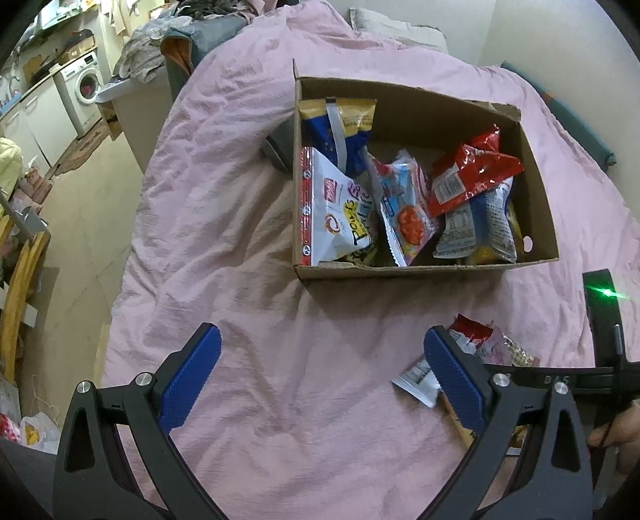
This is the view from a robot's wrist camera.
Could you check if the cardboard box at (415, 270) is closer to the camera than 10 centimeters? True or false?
False
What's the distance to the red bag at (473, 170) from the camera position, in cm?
18.9
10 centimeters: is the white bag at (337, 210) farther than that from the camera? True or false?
True
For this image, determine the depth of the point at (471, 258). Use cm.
24.1
